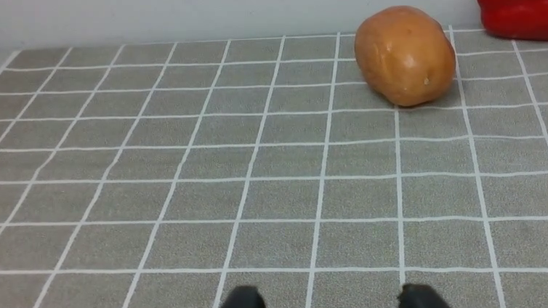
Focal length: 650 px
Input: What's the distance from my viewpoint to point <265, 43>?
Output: Seen from the camera, point <265, 43> lies at a depth of 55.0 centimetres.
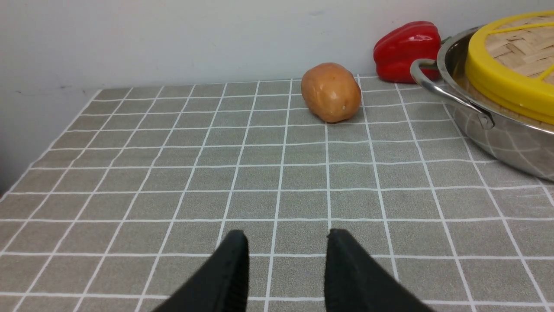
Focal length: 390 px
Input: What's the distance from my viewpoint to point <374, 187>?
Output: Seen from the camera, point <374, 187> lies at a depth of 35.6 centimetres.
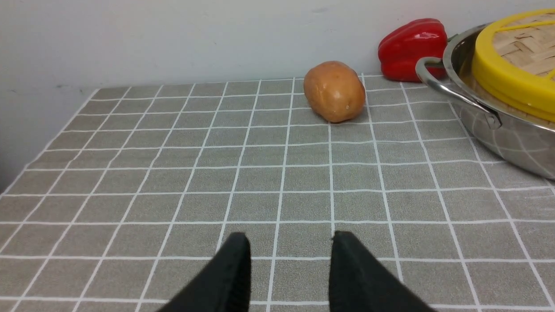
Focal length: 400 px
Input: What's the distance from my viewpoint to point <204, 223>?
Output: Seen from the camera, point <204, 223> lies at a depth of 33.7 centimetres.
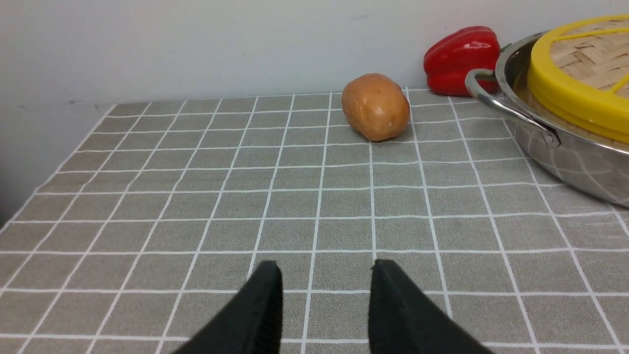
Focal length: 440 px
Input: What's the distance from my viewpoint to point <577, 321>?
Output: Seen from the camera, point <577, 321> lies at a depth of 26.9 centimetres.
